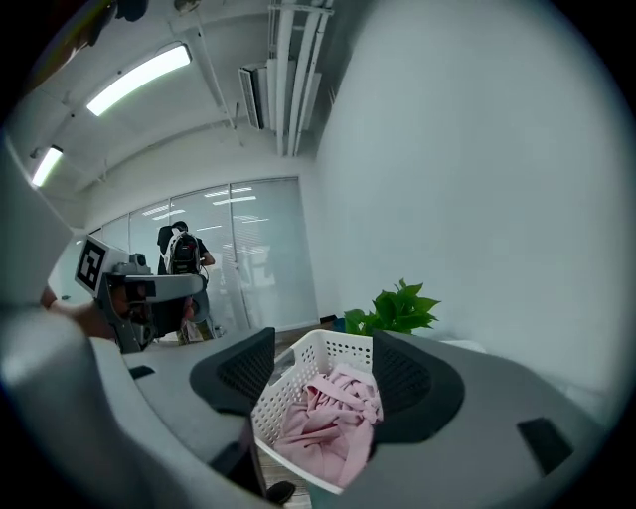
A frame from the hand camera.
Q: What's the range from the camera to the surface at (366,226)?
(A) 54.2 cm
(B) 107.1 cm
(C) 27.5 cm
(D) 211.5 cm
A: B
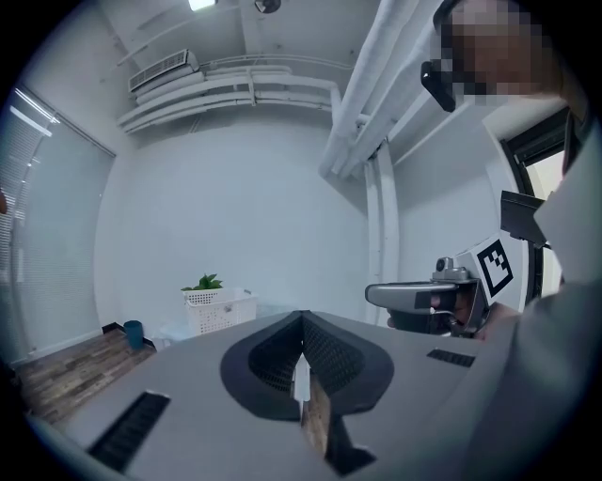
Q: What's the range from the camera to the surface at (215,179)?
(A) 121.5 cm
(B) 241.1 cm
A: A
